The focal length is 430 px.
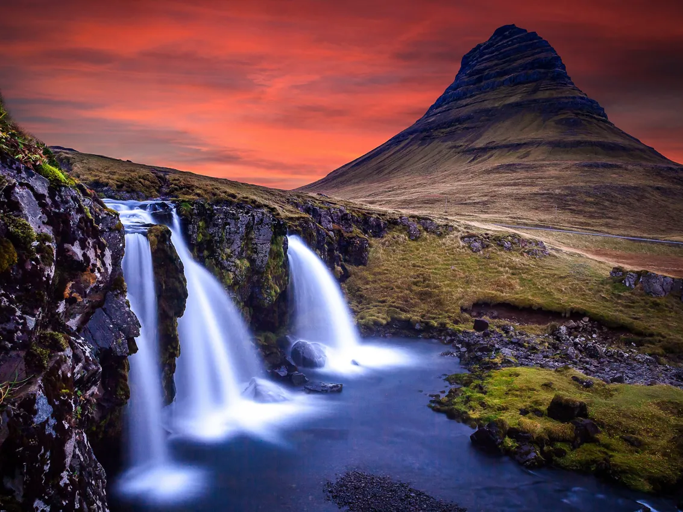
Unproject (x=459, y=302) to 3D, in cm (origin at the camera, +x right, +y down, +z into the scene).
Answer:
(1138, 453, 4157)

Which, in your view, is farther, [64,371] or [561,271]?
[561,271]

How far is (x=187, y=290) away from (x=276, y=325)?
1057 centimetres

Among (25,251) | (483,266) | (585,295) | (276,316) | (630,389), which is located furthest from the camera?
(483,266)

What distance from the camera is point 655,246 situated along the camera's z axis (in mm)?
76914

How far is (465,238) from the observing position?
55.9 meters

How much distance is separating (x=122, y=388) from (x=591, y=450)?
18.7m

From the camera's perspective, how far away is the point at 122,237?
15.2 meters

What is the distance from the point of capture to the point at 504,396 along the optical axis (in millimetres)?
23004

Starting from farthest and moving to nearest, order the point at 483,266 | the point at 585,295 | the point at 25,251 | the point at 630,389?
the point at 483,266
the point at 585,295
the point at 630,389
the point at 25,251

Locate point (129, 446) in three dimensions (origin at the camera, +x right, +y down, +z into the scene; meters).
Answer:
(-8.40, 7.57, 17.10)

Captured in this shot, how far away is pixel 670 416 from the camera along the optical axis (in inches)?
794

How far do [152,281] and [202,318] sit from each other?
5622mm

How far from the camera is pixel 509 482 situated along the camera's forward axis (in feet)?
54.7

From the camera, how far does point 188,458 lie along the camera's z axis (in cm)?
1803

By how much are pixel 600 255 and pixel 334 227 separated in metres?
43.1

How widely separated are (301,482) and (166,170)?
40384 millimetres

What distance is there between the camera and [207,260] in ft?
91.1

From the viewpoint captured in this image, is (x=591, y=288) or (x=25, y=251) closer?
(x=25, y=251)

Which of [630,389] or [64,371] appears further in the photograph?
[630,389]

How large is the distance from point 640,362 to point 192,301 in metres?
29.7

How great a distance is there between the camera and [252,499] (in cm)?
1551

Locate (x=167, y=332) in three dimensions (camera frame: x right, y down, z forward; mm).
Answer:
(-8122, 3557, 20086)
